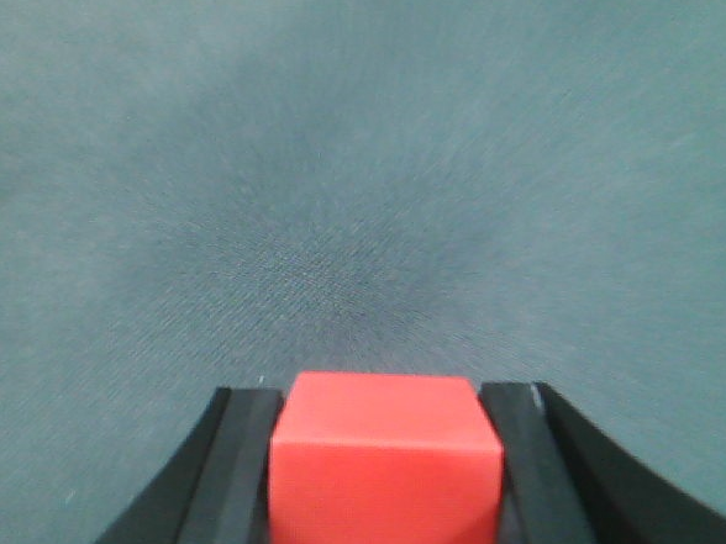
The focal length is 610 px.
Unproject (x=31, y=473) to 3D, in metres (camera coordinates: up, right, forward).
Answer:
(-0.083, -0.137, 0.258)

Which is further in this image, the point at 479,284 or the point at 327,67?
the point at 327,67

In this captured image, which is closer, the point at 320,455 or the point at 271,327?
the point at 320,455

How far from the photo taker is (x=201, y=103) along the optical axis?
1.020 ft

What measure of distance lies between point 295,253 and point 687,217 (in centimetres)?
19.1

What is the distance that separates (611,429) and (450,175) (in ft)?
0.453

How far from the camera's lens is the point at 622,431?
0.266 meters

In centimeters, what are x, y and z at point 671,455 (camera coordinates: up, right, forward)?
(-7.9, 13.2, 26.3)

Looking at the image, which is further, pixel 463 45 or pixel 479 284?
pixel 463 45

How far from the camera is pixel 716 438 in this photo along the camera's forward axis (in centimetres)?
26.6

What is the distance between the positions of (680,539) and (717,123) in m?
0.309

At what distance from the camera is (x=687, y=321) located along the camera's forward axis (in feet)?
0.923

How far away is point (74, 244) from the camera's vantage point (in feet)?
0.942

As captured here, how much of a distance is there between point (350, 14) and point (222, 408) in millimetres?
281

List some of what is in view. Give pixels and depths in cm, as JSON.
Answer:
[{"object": "block", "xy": [382, 474], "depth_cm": 9.1}]

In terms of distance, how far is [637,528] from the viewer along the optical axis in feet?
0.220

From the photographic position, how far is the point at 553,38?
32.8 cm

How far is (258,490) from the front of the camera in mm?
86
